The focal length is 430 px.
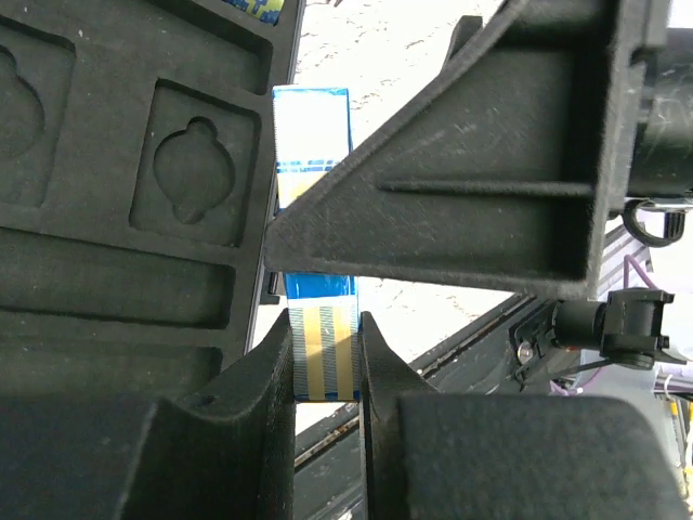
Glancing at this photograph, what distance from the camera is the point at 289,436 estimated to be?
0.116 meters

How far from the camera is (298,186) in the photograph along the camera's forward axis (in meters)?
0.116

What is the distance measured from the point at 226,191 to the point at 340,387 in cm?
19.2

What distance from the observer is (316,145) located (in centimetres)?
11.5

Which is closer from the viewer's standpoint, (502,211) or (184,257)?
(502,211)

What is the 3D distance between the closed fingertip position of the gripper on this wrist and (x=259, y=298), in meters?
0.144

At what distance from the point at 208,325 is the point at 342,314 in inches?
6.87

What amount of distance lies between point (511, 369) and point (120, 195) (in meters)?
0.467

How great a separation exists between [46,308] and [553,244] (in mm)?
254

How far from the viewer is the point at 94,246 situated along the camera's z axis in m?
0.243

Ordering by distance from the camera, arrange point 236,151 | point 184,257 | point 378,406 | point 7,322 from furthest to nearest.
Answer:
point 236,151
point 184,257
point 7,322
point 378,406

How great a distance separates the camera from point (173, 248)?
0.823 ft

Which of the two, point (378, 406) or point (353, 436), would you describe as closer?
point (378, 406)

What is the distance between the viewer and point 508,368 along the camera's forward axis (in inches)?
20.46

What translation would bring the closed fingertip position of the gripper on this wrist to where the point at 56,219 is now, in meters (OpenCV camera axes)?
(-0.146, -0.043, 0.069)

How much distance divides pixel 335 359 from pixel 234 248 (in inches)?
6.55

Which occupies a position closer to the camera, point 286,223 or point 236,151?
point 286,223

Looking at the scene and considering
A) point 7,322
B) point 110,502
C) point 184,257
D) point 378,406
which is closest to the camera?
point 110,502

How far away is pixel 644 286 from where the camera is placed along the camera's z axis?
74.1 cm

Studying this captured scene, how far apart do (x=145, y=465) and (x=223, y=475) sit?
18 mm

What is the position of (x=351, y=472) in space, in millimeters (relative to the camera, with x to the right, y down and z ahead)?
(1, 189, 386)

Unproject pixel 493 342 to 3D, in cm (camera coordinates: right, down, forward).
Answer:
(17.1, 9.3, 50.5)

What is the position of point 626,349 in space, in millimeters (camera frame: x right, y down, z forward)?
(305, 93, 464)

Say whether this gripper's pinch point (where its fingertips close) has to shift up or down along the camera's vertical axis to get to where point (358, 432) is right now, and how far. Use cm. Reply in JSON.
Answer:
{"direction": "down", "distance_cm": 13.6}

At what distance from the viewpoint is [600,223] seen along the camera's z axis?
9.1 cm

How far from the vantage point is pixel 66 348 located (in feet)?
0.776

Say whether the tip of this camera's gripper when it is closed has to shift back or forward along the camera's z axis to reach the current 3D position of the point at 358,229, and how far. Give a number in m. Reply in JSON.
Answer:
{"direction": "back", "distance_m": 0.039}
